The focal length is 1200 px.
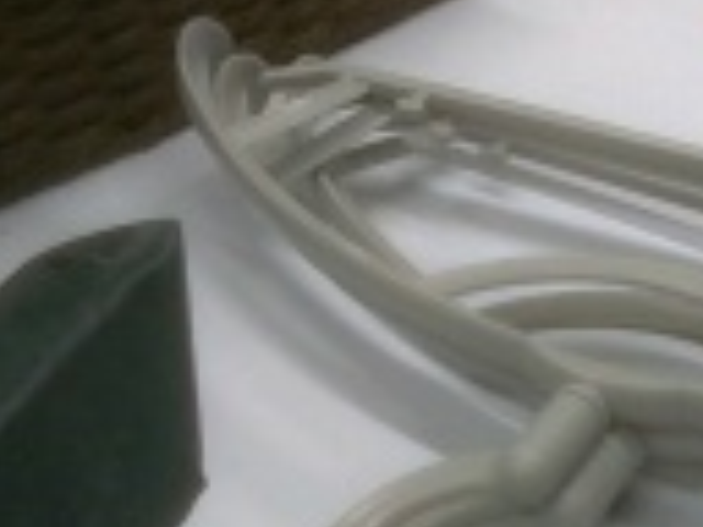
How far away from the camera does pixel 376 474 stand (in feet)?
0.967

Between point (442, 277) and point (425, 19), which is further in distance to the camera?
point (425, 19)

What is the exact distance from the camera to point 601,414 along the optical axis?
0.259m

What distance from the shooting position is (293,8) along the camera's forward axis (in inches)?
19.37

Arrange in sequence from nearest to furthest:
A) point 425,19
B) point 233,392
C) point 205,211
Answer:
point 233,392 → point 205,211 → point 425,19

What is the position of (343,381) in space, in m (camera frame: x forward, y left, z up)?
(0.328, 0.001, -0.031)

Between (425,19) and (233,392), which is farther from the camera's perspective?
(425,19)

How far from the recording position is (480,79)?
474 mm

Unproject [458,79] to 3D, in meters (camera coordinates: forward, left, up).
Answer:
(0.477, -0.044, 0.074)

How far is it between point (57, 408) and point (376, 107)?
33.2 cm

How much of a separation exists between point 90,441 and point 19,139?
365 mm

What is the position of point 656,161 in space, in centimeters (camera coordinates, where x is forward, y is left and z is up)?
(35.4, -9.3, 3.1)

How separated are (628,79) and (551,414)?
23.3cm

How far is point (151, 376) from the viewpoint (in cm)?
9.4

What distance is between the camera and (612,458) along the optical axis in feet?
0.849

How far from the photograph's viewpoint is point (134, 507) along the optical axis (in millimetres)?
92

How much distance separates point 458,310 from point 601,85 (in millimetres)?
189

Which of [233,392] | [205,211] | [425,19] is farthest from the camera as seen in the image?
[425,19]

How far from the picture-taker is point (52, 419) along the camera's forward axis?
0.080 m

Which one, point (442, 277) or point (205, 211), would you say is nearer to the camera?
point (442, 277)

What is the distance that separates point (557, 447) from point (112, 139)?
255 millimetres

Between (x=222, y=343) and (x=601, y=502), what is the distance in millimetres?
135

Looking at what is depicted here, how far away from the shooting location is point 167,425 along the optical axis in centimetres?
9.7
